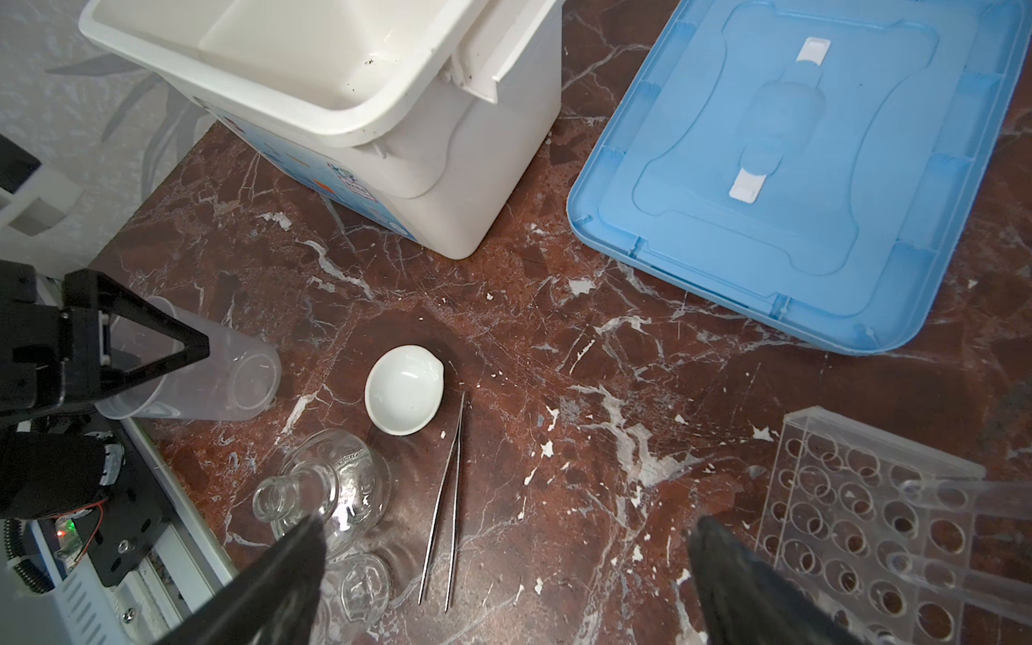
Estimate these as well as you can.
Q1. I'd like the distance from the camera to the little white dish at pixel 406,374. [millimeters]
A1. 295 millimeters

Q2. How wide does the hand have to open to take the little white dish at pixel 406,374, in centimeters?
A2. 6.4 centimeters

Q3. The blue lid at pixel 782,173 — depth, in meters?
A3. 0.285 meters

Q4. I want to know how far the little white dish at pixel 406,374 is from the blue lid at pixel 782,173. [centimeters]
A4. 33.4 centimeters

